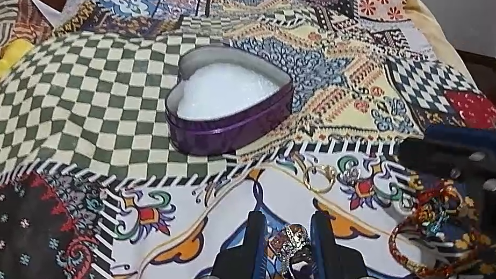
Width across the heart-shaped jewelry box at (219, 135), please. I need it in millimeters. About 98 millimeters, judging by the image.
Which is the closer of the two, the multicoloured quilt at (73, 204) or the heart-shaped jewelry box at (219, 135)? Looks like the multicoloured quilt.
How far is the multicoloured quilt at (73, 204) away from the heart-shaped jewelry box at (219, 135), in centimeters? Approximately 11.2 centimeters.
